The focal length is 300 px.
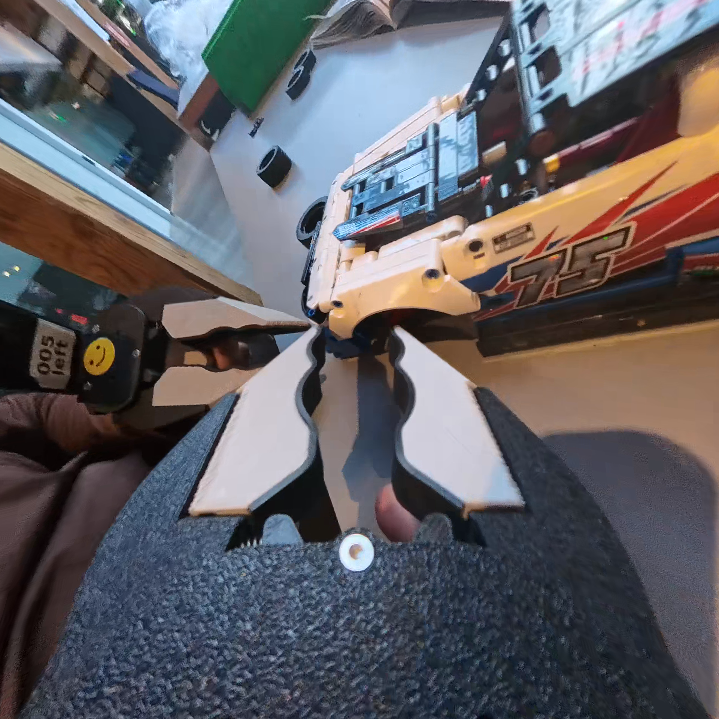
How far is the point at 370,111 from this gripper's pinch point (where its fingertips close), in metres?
0.28

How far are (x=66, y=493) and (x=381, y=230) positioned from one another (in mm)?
300

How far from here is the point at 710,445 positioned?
8.8 centimetres

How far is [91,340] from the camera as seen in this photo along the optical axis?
20.8cm

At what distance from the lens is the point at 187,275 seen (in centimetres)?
101.4

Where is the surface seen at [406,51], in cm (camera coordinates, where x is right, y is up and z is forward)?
(4.6, 30.2, 29.6)

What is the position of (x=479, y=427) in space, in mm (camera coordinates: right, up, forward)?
(33, -18, 82)

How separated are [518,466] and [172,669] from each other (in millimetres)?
71

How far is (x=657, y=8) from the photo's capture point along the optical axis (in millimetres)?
69

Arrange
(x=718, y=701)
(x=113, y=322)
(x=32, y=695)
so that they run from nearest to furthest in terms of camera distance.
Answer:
1. (x=32, y=695)
2. (x=718, y=701)
3. (x=113, y=322)

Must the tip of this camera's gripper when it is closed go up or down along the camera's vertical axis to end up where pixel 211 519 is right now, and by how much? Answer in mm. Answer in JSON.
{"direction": "down", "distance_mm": 46}

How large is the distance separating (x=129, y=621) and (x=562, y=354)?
0.14 m

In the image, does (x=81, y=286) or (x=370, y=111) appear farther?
(x=81, y=286)

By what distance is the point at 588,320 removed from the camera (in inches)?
4.38

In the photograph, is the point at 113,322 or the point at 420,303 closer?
the point at 420,303

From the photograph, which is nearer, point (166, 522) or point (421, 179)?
point (166, 522)

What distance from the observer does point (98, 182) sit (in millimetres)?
3984

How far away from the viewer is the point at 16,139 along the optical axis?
331.8cm

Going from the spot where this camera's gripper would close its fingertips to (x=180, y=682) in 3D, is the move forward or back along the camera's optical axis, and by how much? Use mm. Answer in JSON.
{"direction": "back", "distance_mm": 114}

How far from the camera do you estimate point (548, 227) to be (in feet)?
0.31

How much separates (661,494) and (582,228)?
84 millimetres

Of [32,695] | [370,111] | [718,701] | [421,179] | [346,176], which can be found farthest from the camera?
[370,111]

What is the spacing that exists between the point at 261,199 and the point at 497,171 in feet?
1.23

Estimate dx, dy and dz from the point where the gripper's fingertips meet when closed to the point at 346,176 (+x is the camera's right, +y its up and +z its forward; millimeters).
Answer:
(-8, 96, 29)

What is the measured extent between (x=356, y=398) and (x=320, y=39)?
58.5 centimetres

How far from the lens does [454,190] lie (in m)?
0.12

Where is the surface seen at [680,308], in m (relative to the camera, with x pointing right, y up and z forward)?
(0.104, 0.016, 0.098)
